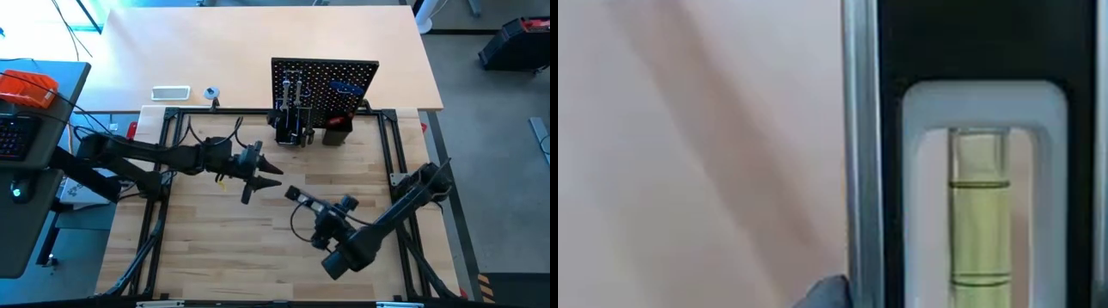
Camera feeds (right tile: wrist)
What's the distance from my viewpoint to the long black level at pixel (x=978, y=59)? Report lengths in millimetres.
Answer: 91 millimetres
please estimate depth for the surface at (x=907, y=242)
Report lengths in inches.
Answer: 3.7 inches
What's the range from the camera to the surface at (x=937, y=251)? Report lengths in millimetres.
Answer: 94 millimetres
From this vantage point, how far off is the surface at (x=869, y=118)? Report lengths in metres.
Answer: 0.093 metres
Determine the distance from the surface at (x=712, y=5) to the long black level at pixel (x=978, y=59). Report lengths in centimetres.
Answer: 25.7 centimetres
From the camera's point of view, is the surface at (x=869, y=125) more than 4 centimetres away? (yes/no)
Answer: yes
